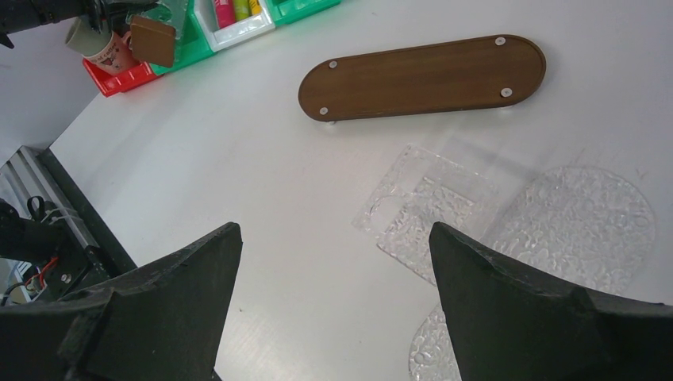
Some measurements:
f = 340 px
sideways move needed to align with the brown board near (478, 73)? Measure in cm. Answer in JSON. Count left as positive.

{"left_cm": -16.7}

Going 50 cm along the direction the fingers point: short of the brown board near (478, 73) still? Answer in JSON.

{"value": false}

